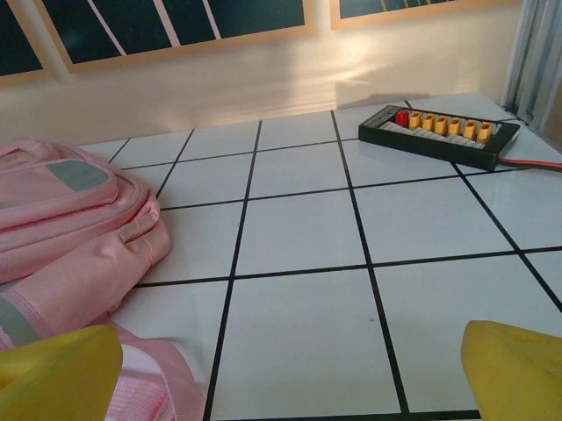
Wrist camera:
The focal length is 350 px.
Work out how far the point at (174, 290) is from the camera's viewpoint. about 25.4 centimeters
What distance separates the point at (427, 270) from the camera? about 23.3 centimeters
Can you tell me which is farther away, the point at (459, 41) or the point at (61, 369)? the point at (459, 41)
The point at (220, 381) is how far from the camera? about 19.3 centimeters
